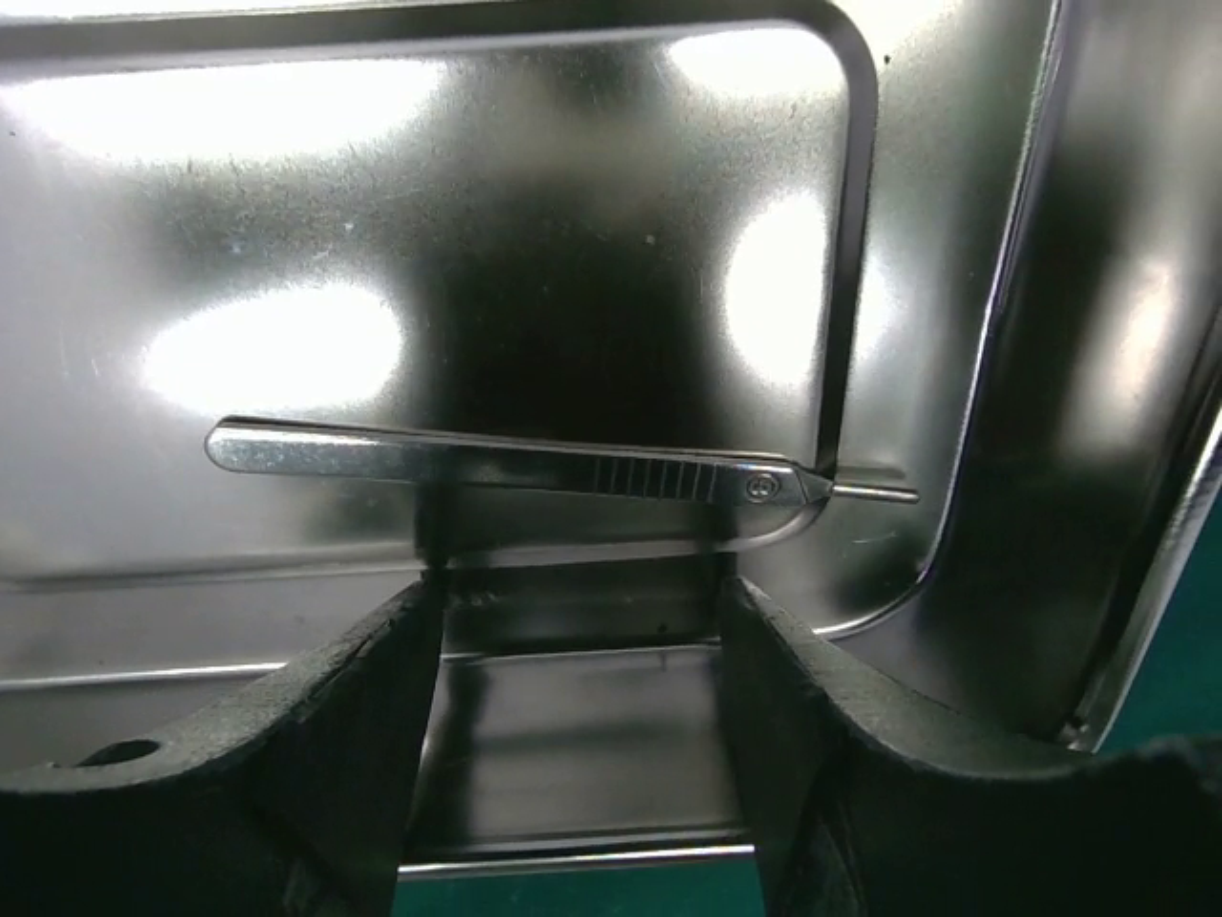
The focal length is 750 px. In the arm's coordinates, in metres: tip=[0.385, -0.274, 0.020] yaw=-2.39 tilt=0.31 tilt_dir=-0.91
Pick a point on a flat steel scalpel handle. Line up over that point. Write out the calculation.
Flat steel scalpel handle: pixel (516, 467)
Spot straight below the gripper: (582, 587)
Offset right in the picture ≈ -0.012 m
Offset up in the picture ≈ 0.026 m
Picture right, in the arm's axes = (cos(yaw), sin(yaw)) = (cos(-2.39), sin(-2.39)) = (-0.731, -0.683)
Picture up, in the arm's axes = (-sin(yaw), cos(yaw)) = (0.683, -0.731)
Move = offset right · picture right + offset up · picture up = -0.012 · (-0.731, -0.683) + 0.026 · (0.683, -0.731) = (0.027, -0.011) m
New position = tip + move = (0.385, -0.274) + (0.027, -0.011) = (0.412, -0.285) m
Length of the move = √(0.027² + (-0.011)²) = 0.029 m
Lined up before the move (within 0.02 m)? 0.029 ≥ 0.02, so no
